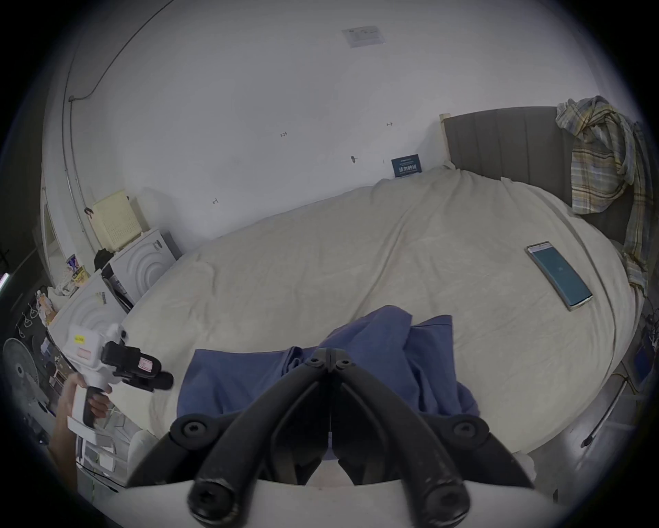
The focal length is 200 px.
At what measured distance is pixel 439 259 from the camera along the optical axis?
1.094ft

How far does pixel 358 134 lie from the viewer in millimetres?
964

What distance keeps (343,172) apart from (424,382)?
45.07 inches

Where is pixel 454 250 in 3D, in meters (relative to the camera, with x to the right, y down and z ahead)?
(0.247, -0.026, 0.334)

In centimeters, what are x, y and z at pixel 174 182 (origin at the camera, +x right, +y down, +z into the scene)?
(-120.0, -63.6, 111.5)

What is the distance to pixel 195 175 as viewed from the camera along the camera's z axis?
1099mm

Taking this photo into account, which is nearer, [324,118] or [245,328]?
[245,328]

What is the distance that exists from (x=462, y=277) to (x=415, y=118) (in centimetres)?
110.4

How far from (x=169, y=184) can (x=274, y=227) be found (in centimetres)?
113.4

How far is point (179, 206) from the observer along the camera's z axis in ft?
4.01

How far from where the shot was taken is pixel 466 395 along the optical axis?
0.13 m

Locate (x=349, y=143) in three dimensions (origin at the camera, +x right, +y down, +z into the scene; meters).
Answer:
(0.120, -0.702, 0.994)

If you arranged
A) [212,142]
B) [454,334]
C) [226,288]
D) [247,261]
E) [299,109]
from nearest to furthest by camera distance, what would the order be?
1. [454,334]
2. [226,288]
3. [247,261]
4. [299,109]
5. [212,142]

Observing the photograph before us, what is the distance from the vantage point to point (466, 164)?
74.2 centimetres

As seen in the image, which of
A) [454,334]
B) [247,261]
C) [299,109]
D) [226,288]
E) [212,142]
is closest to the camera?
[454,334]

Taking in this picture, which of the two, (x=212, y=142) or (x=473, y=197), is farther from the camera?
(x=212, y=142)

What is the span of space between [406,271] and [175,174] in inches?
65.39

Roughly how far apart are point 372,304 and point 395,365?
0.509 feet

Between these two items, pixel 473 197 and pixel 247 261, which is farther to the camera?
pixel 247 261

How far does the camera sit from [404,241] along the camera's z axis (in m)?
0.42

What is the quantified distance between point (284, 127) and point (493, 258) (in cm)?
118.7

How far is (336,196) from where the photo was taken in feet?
3.44

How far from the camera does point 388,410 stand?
2.04 inches
